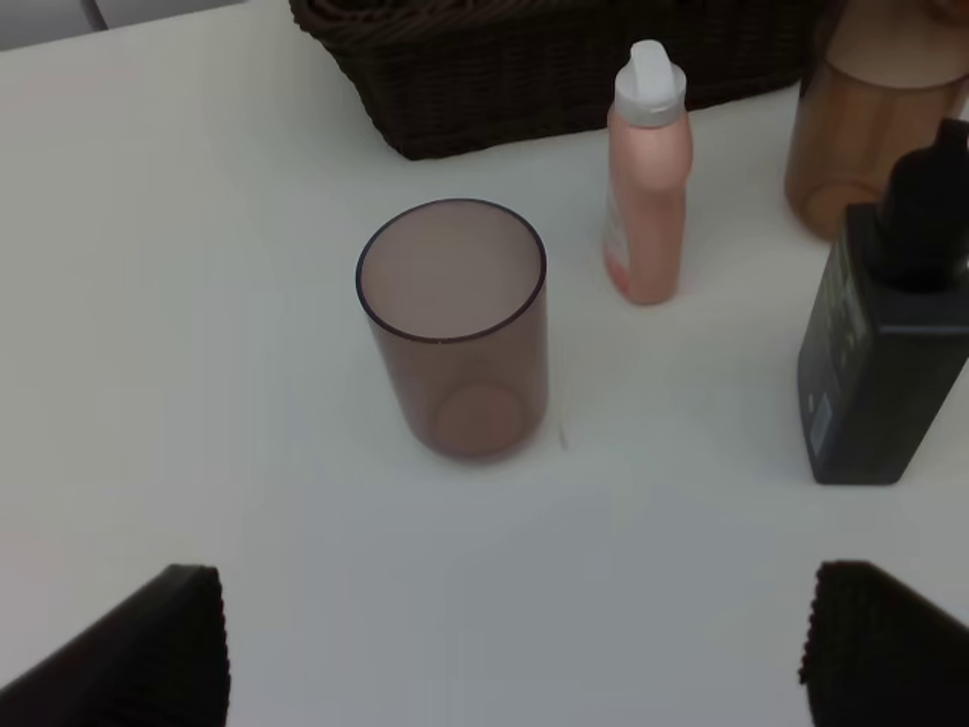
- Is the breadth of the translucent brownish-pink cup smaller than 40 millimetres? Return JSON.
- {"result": false}
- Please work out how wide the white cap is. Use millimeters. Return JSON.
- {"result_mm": 27}
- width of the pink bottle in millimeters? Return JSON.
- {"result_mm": 32}
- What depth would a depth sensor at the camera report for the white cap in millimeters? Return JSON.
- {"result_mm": 364}
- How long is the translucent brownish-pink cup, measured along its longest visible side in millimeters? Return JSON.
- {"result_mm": 110}
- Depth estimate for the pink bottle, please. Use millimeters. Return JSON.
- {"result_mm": 374}
